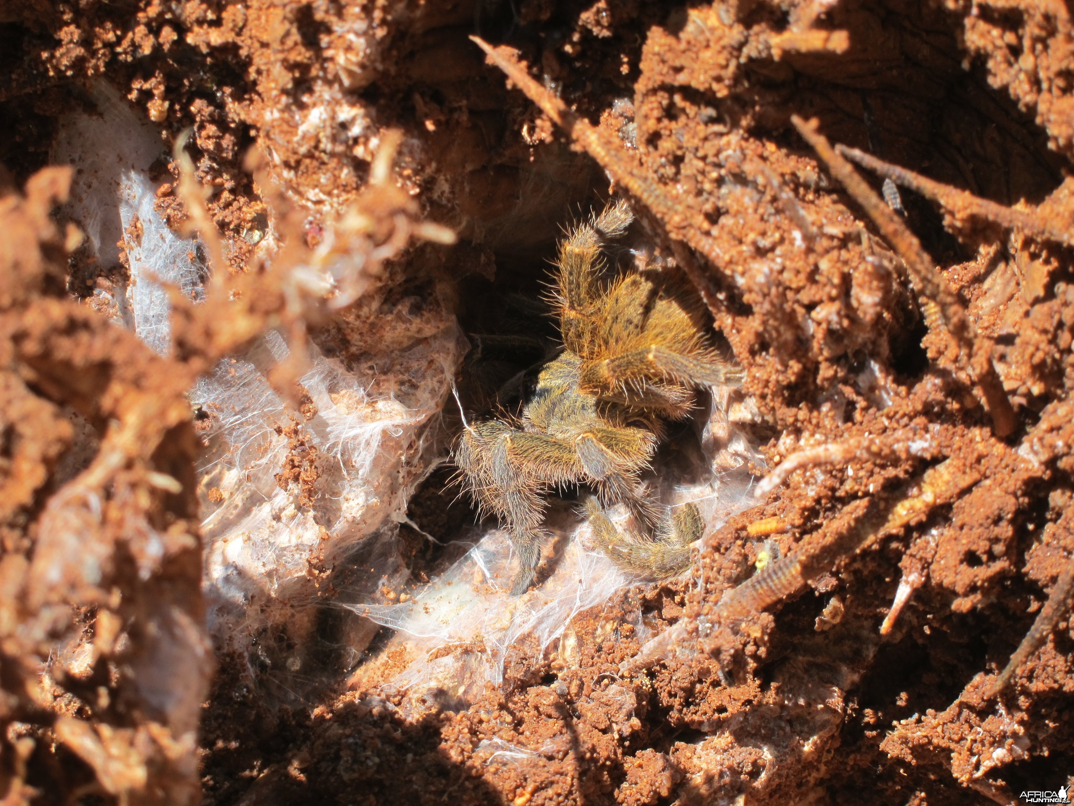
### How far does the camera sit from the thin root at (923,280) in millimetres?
140 millimetres

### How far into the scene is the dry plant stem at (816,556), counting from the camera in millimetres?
156 millimetres

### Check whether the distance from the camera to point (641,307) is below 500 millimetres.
Yep

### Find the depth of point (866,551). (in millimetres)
159 millimetres

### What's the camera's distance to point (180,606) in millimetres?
120 millimetres

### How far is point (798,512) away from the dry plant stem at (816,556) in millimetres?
11 millimetres

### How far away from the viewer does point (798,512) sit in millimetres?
164 millimetres

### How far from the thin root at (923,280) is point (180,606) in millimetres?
116 millimetres

